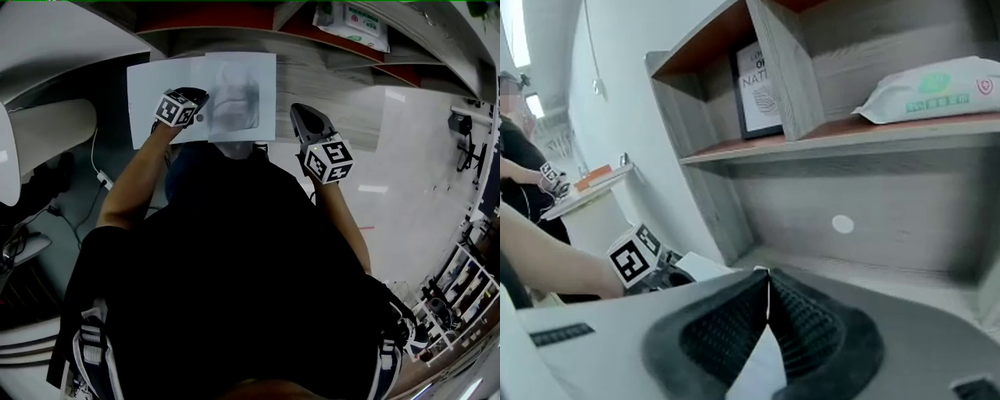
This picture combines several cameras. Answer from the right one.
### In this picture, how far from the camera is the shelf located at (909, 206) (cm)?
30.2

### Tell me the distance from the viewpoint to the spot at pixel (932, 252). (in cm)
30.7

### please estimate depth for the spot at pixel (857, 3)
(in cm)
18.2

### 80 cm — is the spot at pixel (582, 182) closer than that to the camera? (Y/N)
N

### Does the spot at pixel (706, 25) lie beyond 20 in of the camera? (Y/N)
N

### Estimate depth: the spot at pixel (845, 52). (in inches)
9.3

